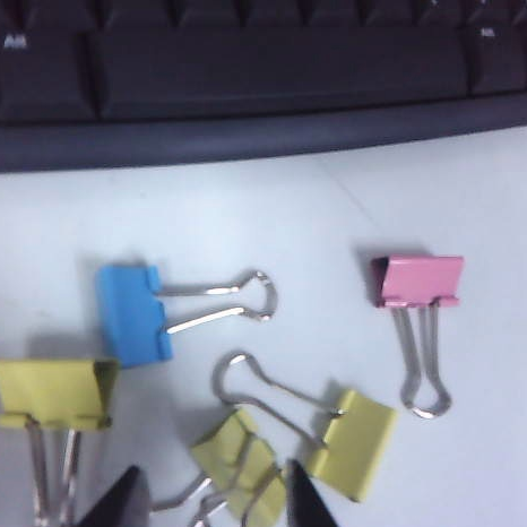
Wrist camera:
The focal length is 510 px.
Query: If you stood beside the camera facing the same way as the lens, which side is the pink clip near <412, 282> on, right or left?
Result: right
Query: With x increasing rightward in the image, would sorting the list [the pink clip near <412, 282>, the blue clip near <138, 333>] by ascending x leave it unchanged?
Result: no
